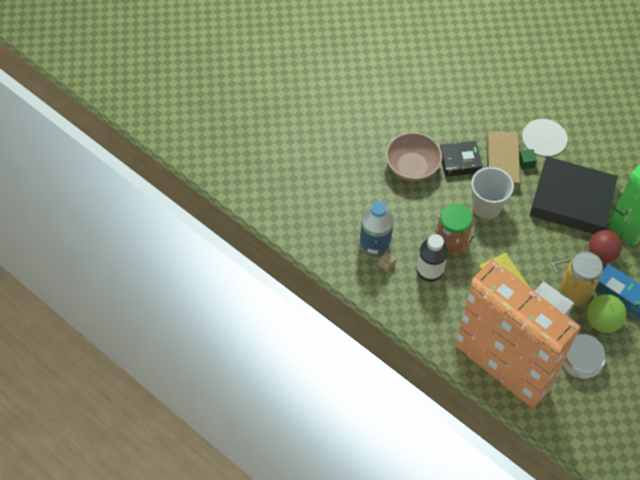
Operator: Determine whether the jar located at [581, 278] is narrower than 0.1 m.
Robot: Yes
Operator: How wide is the coaster from the gripper's point of view? [meters]
Robot: 0.10 m
Operator: So how far away from us is the coaster in this picture? [meters]
Robot: 2.52 m
Operator: With the gripper opened to 0.05 m, will the cup fit between the fingers?
Robot: No
Operator: need width of the ball
[meters]
Robot: 0.07 m
Operator: How much distance separates the camera from the cup? [meters]
Robot: 2.43 m
